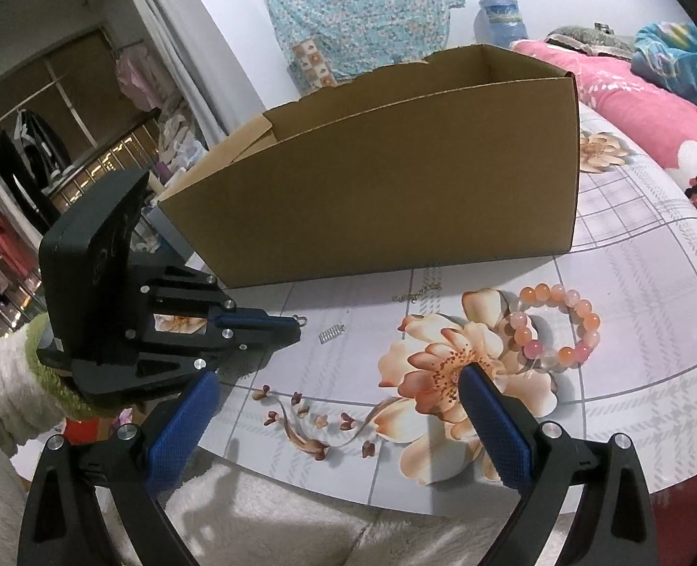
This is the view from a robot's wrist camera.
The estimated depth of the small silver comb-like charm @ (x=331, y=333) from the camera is 0.19m.
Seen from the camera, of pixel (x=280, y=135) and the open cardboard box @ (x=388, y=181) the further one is pixel (x=280, y=135).
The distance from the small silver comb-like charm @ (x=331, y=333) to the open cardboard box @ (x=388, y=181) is 0.10m.
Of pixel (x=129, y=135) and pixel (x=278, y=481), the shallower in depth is pixel (x=278, y=481).
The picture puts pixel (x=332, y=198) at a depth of 0.17m.
